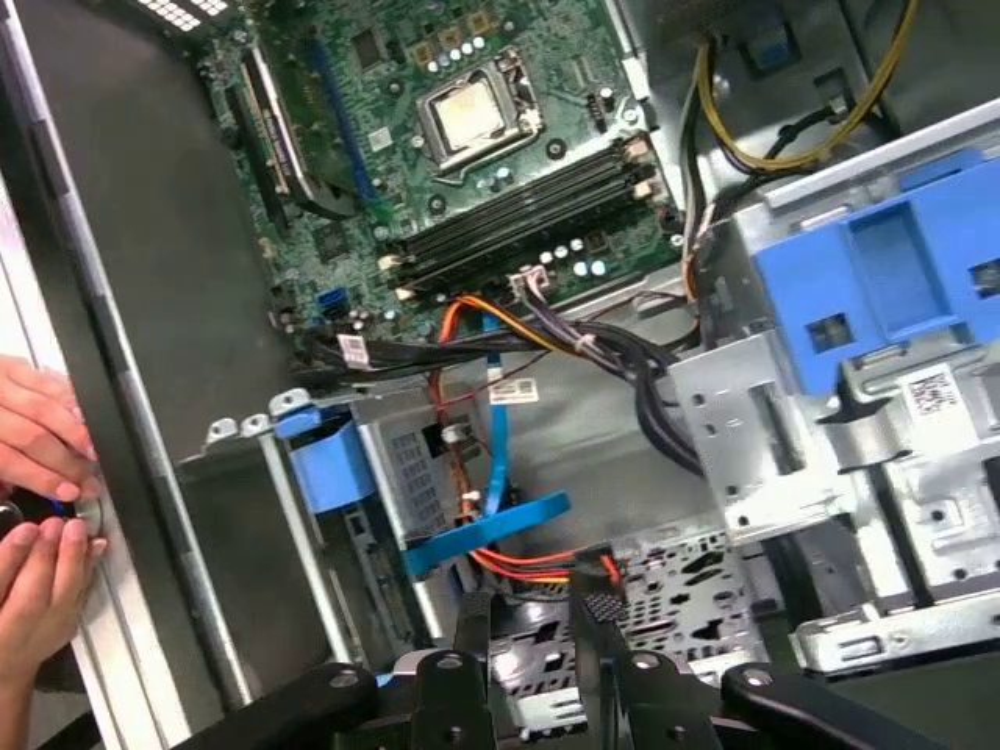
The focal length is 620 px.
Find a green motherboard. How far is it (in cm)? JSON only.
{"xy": [435, 149], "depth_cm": 36.0}
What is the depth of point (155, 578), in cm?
24.1
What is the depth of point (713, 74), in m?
0.330
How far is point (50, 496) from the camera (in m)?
0.440
